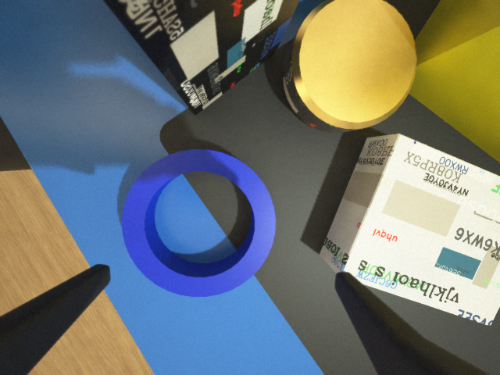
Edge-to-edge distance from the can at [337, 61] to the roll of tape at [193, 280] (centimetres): 5.4
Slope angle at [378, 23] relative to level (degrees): 0
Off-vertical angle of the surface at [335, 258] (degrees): 0
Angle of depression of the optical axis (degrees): 81
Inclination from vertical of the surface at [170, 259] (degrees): 0
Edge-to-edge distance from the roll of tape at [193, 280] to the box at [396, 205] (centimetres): 4.8
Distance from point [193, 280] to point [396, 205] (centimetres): 14.9
